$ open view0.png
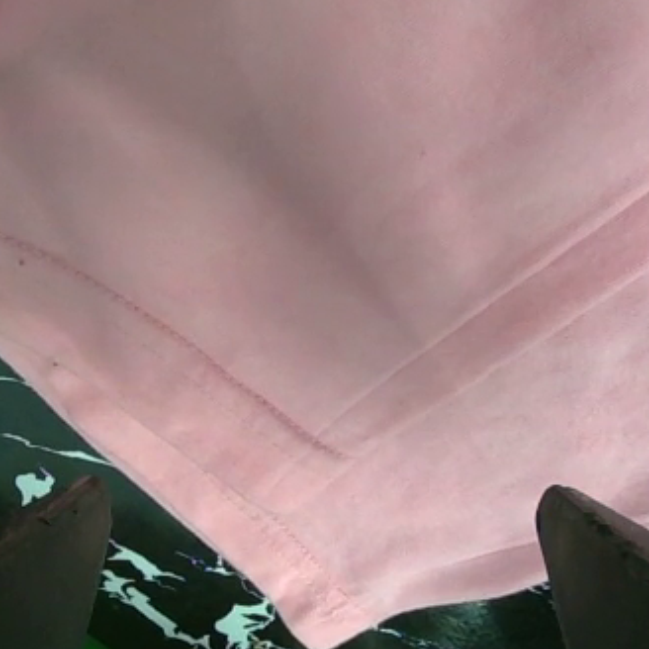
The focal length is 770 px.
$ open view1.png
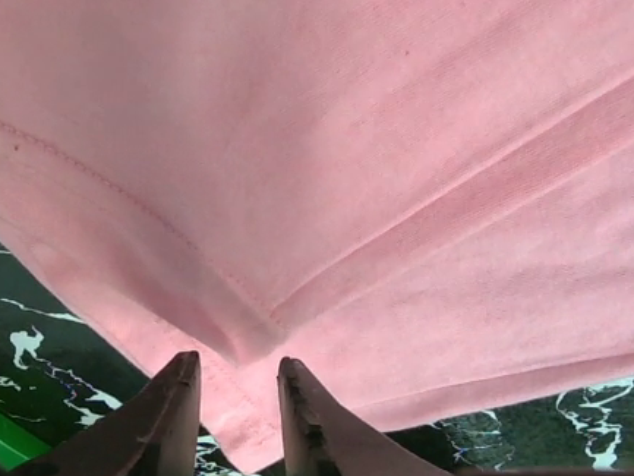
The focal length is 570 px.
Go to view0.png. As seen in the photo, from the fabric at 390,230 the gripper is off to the left.
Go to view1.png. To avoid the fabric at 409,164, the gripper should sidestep left.
